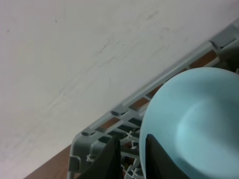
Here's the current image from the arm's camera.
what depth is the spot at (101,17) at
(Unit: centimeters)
26
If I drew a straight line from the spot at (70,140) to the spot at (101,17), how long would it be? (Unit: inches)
17
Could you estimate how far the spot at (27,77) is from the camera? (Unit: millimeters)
335
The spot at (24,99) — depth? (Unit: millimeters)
381
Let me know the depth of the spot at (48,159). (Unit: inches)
25
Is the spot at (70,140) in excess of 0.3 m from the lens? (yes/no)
yes
